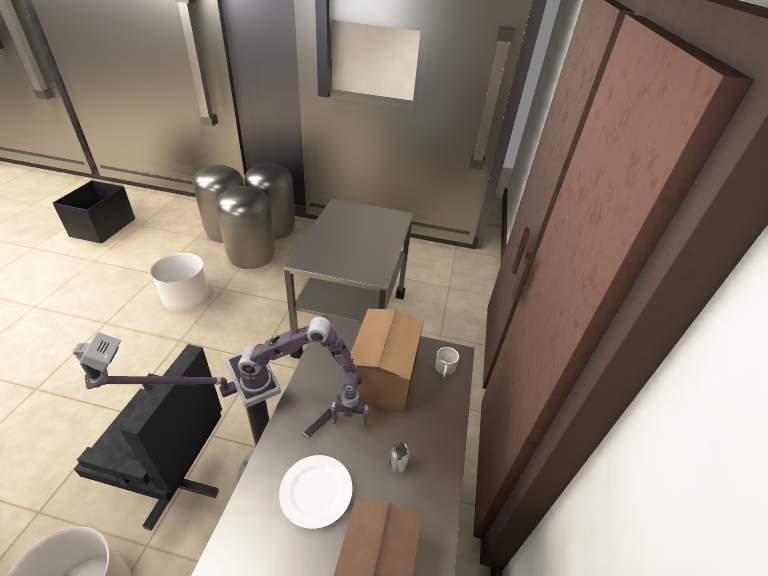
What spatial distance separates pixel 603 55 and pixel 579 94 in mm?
236

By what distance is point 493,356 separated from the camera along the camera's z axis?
8.398 ft

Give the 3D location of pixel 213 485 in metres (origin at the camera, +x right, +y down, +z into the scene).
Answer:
(-0.946, 1.096, 2.339)

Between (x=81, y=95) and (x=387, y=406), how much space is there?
14.840ft

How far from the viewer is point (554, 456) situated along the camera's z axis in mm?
1353

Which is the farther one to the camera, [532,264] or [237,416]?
[237,416]

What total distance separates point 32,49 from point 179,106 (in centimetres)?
147.4

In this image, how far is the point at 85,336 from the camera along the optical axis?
10.104 feet

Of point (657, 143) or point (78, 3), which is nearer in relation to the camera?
point (657, 143)

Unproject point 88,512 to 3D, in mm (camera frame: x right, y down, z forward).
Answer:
(-1536, 1167, 2192)

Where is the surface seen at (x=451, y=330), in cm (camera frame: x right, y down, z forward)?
(54.2, 34.1, 338.6)

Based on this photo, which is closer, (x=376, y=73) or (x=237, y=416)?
(x=237, y=416)

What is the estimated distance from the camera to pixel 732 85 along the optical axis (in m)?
0.72

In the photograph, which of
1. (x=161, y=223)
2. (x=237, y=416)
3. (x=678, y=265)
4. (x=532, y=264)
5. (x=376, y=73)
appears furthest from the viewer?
(x=161, y=223)

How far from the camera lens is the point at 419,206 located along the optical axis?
408.2 centimetres

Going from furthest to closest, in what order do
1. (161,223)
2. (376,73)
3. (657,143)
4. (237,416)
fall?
(161,223) > (376,73) > (237,416) > (657,143)

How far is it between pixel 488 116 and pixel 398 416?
8.438ft

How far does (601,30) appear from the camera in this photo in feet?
5.19

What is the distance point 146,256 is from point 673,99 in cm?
404.7

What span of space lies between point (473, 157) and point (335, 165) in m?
1.29

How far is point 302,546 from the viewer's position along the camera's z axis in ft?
4.55

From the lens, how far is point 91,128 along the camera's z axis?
14.380 feet

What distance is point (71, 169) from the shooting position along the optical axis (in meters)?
4.79
